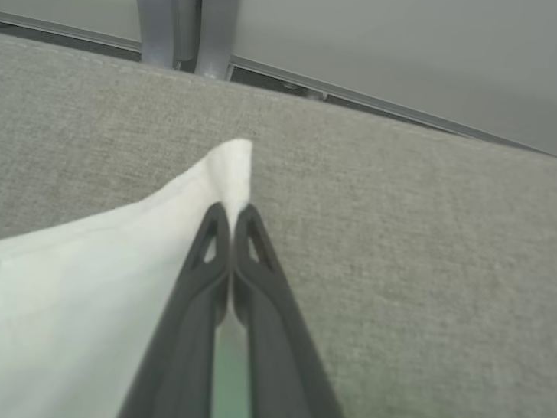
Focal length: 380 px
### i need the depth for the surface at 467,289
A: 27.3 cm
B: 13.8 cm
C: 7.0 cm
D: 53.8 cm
B: 13.8 cm

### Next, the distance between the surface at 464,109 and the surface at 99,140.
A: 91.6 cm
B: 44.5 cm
B: 44.5 cm

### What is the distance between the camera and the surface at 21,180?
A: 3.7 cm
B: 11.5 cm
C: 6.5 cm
B: 11.5 cm

